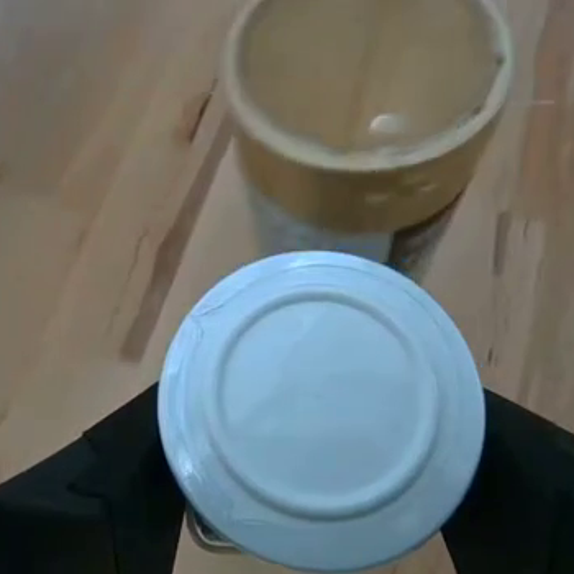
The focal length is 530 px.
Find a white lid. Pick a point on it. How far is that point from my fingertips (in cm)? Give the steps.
Where the fingertips would meet: pixel (297, 394), depth ≈ 11.0 cm
White lid: pixel (322, 402), depth ≈ 7.1 cm
Ahead = object depth - fingertip depth = 7.1 - 11.0 = -3.9 cm
Right of the fingertips ≈ 0.0 cm
Down from the fingertips ≈ -0.5 cm
Total distance = √(ahead² + right² + down²) = √((-3.9)² + 0.0² + (-0.5)²) = 3.9 cm
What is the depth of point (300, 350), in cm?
7.4
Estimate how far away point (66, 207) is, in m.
0.235
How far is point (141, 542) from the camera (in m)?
0.071
